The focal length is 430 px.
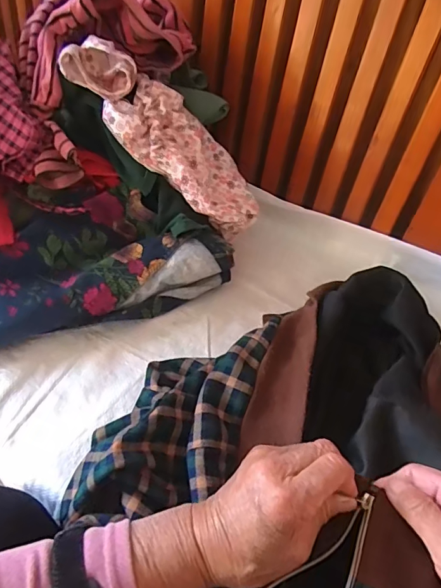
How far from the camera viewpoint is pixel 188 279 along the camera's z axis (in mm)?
531

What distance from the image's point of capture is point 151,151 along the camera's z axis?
48.4 cm

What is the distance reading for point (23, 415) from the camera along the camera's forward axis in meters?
0.45

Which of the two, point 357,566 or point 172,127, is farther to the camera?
point 172,127

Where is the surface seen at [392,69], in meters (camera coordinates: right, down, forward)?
(0.197, -0.257, 0.487)

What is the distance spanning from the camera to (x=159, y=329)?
1.716 feet

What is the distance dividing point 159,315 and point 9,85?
0.32 m

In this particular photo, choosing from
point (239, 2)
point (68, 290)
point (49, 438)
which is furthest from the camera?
point (239, 2)

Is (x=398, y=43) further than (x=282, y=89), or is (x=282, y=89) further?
(x=282, y=89)

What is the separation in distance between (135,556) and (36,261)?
1.132 ft

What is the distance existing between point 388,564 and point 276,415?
0.16m

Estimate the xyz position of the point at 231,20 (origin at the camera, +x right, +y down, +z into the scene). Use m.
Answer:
(0.015, -0.359, 0.559)

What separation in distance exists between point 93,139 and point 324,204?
1.079 ft

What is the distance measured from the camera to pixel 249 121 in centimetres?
61.5

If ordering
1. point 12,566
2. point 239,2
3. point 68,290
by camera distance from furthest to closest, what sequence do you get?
point 239,2, point 68,290, point 12,566

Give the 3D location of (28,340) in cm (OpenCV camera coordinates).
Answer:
(-22.0, 5.3, 48.6)

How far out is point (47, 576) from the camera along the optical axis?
0.863 feet

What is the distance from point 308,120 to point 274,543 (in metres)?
0.50

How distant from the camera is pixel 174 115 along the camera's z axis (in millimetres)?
488

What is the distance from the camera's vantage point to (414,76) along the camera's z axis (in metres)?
0.48

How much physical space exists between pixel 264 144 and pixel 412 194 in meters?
0.22

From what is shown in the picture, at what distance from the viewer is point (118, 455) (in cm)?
36.2

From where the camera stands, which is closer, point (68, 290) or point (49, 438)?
point (49, 438)
